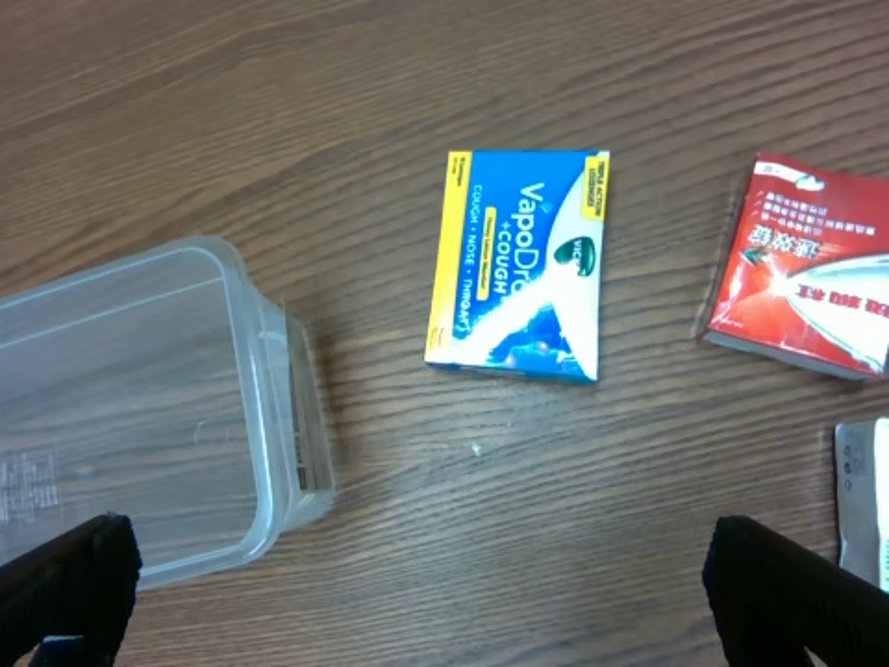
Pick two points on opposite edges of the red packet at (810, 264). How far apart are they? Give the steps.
True size: about 8.7 cm
Opposite edges: (786, 361), (834, 173)
Size in the image = sqrt((834 - 786)^2 + (361 - 173)^2) = 194 px
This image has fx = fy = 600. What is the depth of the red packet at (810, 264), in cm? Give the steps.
Depth = focal length * true size / size in the image = 600 * 8.7 / 194 = 26.9 cm
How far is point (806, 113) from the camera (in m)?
0.302
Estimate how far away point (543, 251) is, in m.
0.286
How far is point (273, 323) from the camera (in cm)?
28.2
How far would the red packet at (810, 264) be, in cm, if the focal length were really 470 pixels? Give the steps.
Depth = focal length * true size / size in the image = 470 * 8.7 / 194 = 21.1 cm
